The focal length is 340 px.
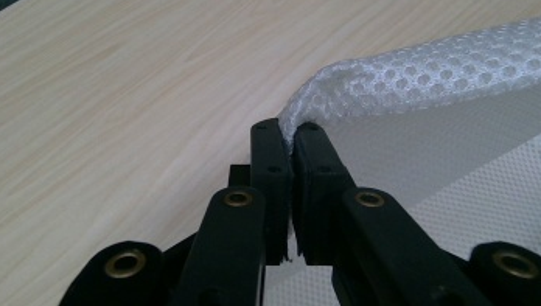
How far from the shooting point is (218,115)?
276 millimetres

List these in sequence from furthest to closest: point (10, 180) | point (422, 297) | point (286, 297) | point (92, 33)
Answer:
point (92, 33)
point (10, 180)
point (286, 297)
point (422, 297)

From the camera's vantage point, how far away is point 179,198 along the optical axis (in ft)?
0.837

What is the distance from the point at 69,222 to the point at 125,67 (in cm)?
13.8

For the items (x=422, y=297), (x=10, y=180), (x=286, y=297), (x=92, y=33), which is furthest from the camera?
(x=92, y=33)

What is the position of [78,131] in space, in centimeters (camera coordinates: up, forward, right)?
(1.8, 27.5, -16.0)

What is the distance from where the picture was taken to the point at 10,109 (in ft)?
0.931

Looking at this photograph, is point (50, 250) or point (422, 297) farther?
point (50, 250)

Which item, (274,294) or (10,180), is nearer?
(274,294)

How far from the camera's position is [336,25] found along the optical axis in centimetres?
30.0

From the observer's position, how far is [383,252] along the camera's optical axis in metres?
0.060

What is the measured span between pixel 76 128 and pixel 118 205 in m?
0.080

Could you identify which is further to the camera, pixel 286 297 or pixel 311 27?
pixel 311 27

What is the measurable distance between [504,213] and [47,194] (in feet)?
1.119

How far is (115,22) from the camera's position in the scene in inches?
12.19

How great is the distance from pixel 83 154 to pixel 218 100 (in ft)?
0.388

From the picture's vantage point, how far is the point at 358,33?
29.7 cm

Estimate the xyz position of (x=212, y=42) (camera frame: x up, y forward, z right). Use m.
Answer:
(0.099, 0.299, -0.052)

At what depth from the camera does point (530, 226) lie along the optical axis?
0.239 m

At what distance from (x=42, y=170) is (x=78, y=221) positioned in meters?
0.056

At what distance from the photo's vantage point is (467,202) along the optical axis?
0.246m

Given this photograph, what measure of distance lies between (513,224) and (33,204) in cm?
35.5

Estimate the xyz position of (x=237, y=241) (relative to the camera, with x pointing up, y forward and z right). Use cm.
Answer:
(-1.6, 6.3, -0.6)
